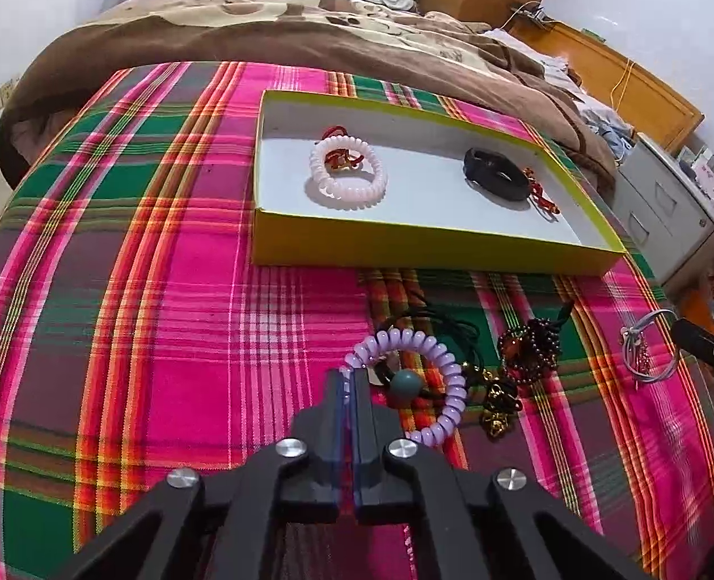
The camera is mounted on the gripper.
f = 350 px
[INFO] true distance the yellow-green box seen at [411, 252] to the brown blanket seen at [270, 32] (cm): 72.6
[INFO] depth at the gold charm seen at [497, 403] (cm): 14.1
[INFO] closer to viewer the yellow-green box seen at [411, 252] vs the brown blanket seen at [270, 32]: yellow-green box
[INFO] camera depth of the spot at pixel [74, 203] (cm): 15.7
